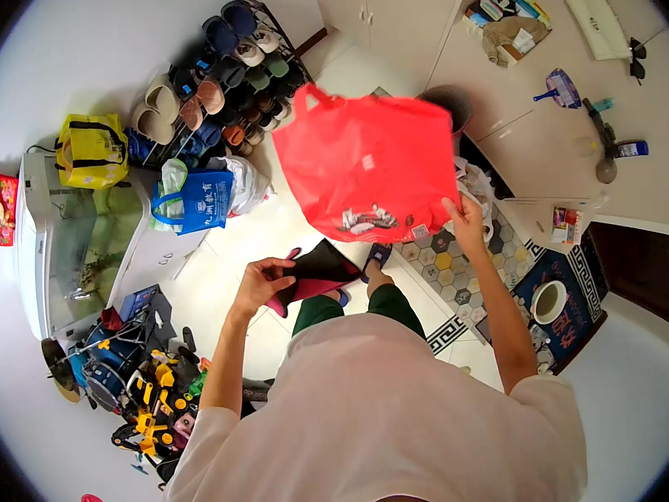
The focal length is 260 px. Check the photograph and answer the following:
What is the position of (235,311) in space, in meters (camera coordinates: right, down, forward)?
(-0.163, 0.101, 0.395)

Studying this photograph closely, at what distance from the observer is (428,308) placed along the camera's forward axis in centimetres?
145.6

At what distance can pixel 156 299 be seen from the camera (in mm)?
1765

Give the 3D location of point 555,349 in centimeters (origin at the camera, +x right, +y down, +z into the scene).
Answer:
(157.0, 72.6, 122.4)

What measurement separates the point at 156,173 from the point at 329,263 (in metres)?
0.87

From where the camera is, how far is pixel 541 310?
1.16 m

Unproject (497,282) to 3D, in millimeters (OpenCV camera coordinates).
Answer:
(277, 56, 373)

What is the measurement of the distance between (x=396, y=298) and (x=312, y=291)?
0.29 metres

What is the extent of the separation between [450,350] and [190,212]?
1.62 meters

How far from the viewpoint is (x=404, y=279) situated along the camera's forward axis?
140.5cm

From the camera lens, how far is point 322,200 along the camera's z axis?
1.467 feet

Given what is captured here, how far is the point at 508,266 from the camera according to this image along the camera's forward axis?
1.29m

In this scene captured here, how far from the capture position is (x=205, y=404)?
1.093 feet

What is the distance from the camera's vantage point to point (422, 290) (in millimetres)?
1413

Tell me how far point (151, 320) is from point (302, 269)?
2.02m

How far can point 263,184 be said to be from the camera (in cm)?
138.4

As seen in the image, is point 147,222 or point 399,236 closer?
point 399,236

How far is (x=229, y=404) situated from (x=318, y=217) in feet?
1.24

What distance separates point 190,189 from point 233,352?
0.84 meters
